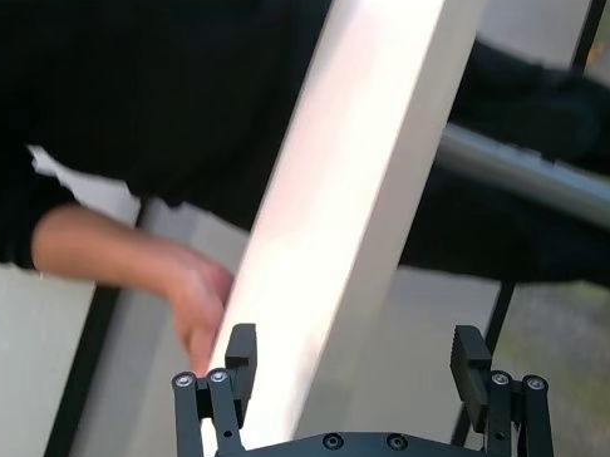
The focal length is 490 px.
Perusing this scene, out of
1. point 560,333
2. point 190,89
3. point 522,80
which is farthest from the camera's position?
point 560,333

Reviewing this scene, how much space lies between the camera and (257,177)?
23.03 inches

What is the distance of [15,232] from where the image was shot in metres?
0.53

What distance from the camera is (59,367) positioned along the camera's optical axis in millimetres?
1159

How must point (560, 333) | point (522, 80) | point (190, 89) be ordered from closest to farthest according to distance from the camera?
point (190, 89) → point (522, 80) → point (560, 333)

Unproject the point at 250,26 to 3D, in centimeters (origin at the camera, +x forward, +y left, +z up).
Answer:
(52.6, 5.9, 21.7)

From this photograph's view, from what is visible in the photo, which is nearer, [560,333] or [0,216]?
[0,216]

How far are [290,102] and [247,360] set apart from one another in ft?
1.44

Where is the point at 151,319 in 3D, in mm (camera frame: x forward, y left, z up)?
(1185, 363, -215)

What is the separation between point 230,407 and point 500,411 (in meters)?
0.07

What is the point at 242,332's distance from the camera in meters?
0.18

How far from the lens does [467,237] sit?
0.67 metres

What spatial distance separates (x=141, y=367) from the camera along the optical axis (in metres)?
1.19

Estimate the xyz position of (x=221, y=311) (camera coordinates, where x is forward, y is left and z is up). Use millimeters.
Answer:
(473, 79, -79)

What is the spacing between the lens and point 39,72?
483mm

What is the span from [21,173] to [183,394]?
1.663ft

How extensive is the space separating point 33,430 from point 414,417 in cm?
96.0

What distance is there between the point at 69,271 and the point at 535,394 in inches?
19.87

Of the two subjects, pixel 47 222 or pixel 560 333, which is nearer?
pixel 47 222

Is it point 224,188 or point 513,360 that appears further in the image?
point 513,360

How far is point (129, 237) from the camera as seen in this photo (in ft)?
1.71

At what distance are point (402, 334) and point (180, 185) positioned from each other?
0.93m

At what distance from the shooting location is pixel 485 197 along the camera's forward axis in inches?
25.95
